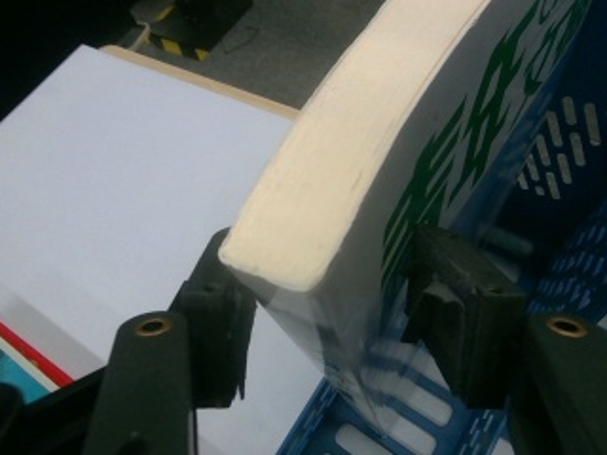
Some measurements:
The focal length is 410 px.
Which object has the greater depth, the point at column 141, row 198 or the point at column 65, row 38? The point at column 65, row 38.
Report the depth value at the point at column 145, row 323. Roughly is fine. 3 inches.
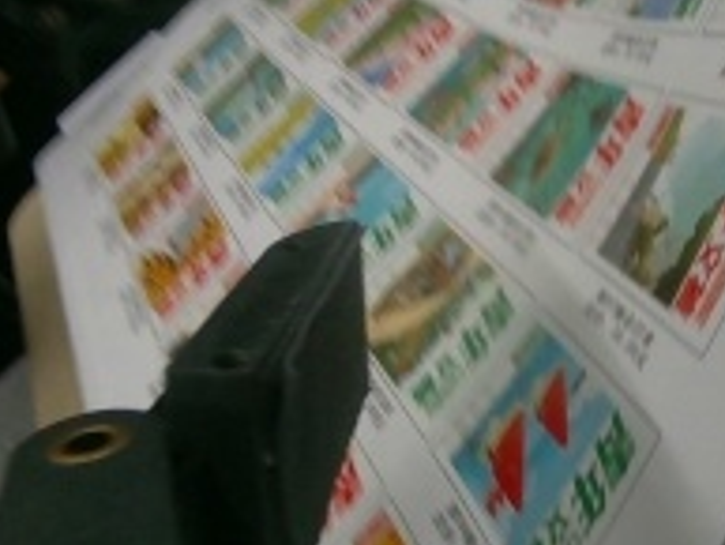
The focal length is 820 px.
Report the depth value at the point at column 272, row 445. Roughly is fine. 3 inches.
